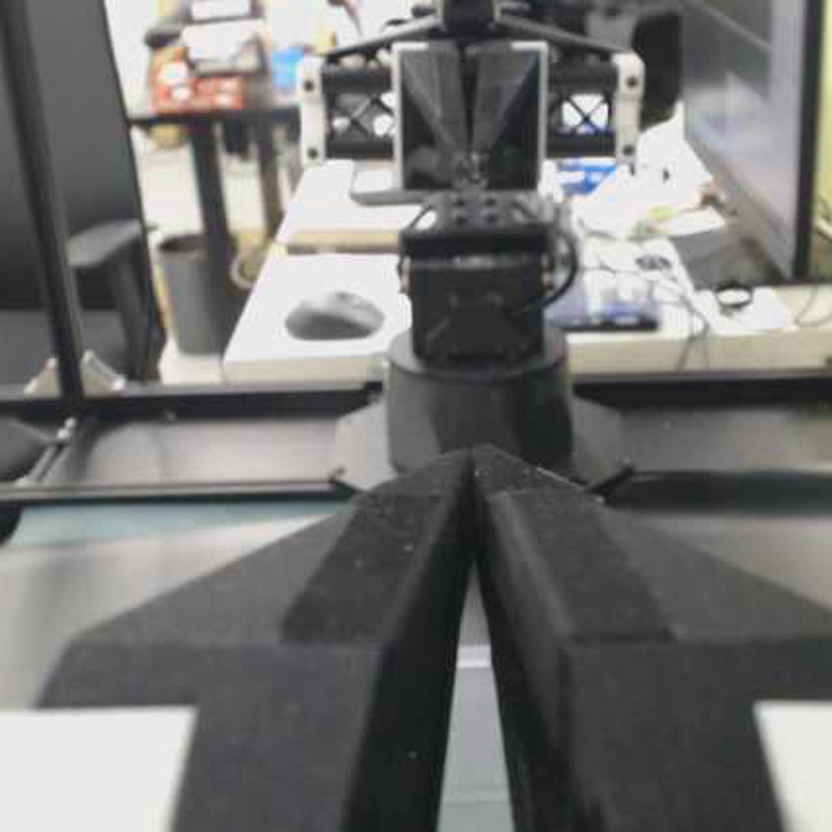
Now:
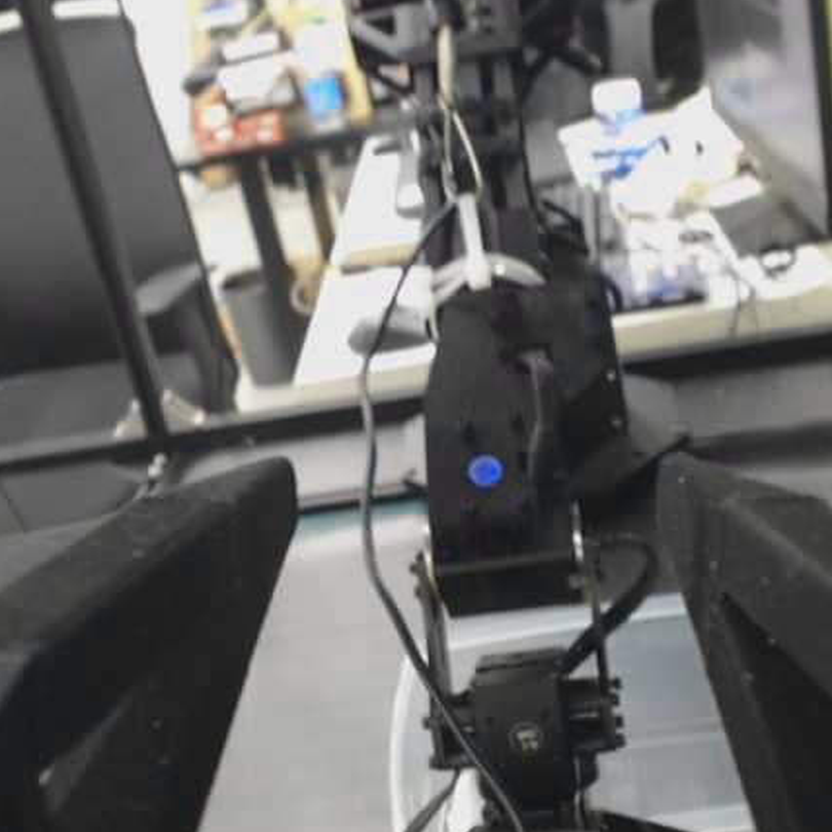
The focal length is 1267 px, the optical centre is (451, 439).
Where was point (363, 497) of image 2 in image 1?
[286, 491]
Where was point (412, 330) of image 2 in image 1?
[353, 319]
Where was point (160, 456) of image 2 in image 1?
[72, 419]
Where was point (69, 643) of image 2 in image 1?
on the gripper
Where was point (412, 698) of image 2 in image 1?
hidden
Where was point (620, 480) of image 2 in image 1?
hidden
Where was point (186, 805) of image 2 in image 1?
on the gripper
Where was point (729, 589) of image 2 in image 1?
on the gripper
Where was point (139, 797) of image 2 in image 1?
on the gripper
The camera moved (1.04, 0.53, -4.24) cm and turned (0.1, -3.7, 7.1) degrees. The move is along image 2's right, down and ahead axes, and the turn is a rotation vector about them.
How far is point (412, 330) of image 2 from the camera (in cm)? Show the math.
In image 1: (353, 319)
Lens distortion: small
Corrected for the turn = (353, 319) rotated by (-0.1, 3.7, -7.1) degrees = (421, 330)
Shift in x = 421 − 412 = 9 px, too small to triangulate
Depth ≈ 122.0 cm
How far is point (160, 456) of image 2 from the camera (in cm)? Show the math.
In image 1: (72, 419)
Lens distortion: small
Corrected for the turn = (72, 419) rotated by (-0.1, 3.7, -7.1) degrees = (160, 463)
Shift in y = 463 − 456 = 7 px, too small to triangulate
Depth ≈ 97.0 cm
